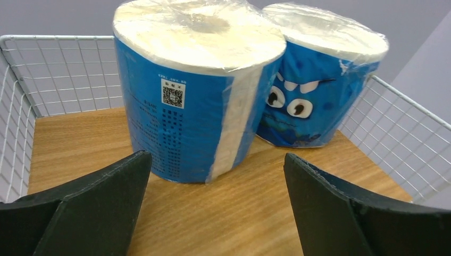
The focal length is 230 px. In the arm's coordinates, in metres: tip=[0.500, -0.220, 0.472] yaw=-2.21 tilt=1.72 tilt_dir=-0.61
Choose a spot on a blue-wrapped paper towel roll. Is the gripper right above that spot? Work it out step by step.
Blue-wrapped paper towel roll: pixel (201, 48)
Going straight down, the gripper lands at: (216, 157)
Offset right in the picture ≈ -0.019 m
Offset up in the picture ≈ 0.017 m
Picture right, in the arm's axes = (cos(yaw), sin(yaw)) = (cos(-2.21), sin(-2.21)) = (-0.597, -0.803)
Picture up, in the arm's axes = (-sin(yaw), cos(yaw)) = (0.803, -0.597)
Move = offset right × picture right + offset up × picture up = -0.019 × (-0.597, -0.803) + 0.017 × (0.803, -0.597) = (0.025, 0.005) m
Target = tip + move = (0.500, -0.220) + (0.025, 0.005) = (0.525, -0.215) m
Distance to move = √(0.025² + 0.005²) = 0.025 m
Lined up (within 0.02 m)? 0.025 ≥ 0.02, so no
